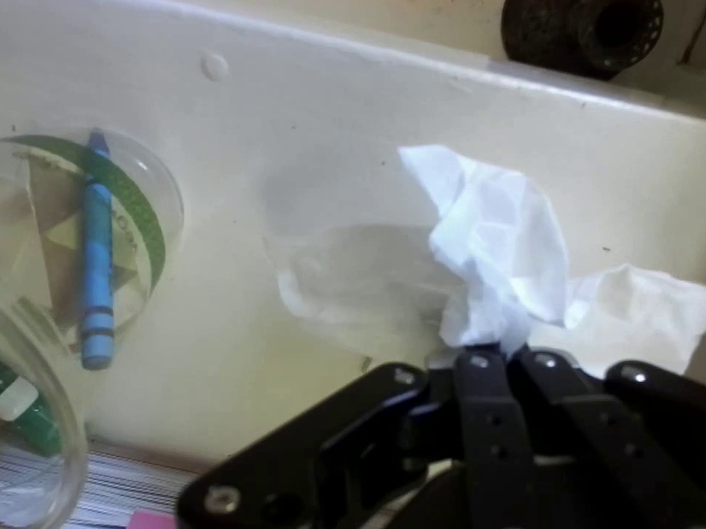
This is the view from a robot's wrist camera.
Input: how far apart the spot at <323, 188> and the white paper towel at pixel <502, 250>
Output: distance from the spot at <323, 188> to the white paper towel at pixel <502, 250> is roughly 0.068 metres
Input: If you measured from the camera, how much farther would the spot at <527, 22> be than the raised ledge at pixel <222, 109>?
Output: Behind the raised ledge at pixel <222, 109>, at a greater camera distance, sits the spot at <527, 22>, by 0.153 metres.
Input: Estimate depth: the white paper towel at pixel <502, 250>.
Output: The distance between the lens and the white paper towel at pixel <502, 250> is 0.146 metres.
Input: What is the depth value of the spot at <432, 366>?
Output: The estimated depth of the spot at <432, 366> from the camera is 0.139 metres.
